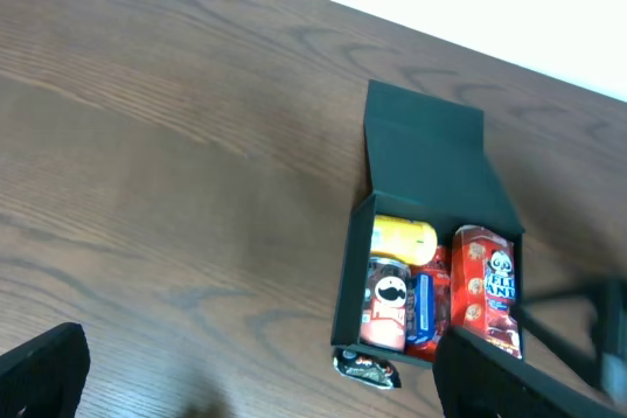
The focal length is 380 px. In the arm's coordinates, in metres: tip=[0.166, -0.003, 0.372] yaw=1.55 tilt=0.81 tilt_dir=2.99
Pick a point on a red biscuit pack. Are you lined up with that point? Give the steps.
Red biscuit pack: at (482, 276)
Spot straight below the gripper: (212, 346)
Gap right in the picture ≈ 0.305 m
Gap up in the picture ≈ 0.079 m
Picture right, in the arm's axes = (cos(yaw), sin(yaw)) = (cos(1.55), sin(1.55)) = (0.021, 1.000)
Picture up, in the arm's axes = (-sin(yaw), cos(yaw)) = (-1.000, 0.021)
Move = gap right × picture right + gap up × picture up = 0.305 × (0.021, 1.000) + 0.079 × (-1.000, 0.021) = (-0.073, 0.307) m
Target = tip + move = (0.166, -0.003) + (-0.073, 0.307) = (0.093, 0.304) m
Distance to move = √((-0.073)² + 0.307²) = 0.316 m
Lined up (within 0.02 m)? 0.316 ≥ 0.02, so no
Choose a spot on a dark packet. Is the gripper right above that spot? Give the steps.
Dark packet: at (368, 369)
Spot straight below the gripper: (212, 346)
Gap right in the picture ≈ 0.185 m
Gap up in the picture ≈ -0.024 m
Picture right, in the arm's axes = (cos(yaw), sin(yaw)) = (cos(1.55), sin(1.55)) = (0.021, 1.000)
Picture up, in the arm's axes = (-sin(yaw), cos(yaw)) = (-1.000, 0.021)
Move = gap right × picture right + gap up × picture up = 0.185 × (0.021, 1.000) + (-0.024) × (-1.000, 0.021) = (0.028, 0.184) m
Target = tip + move = (0.166, -0.003) + (0.028, 0.184) = (0.194, 0.181) m
Distance to move = √(0.028² + 0.184²) = 0.186 m
Lined up (within 0.02 m)? 0.186 ≥ 0.02, so no
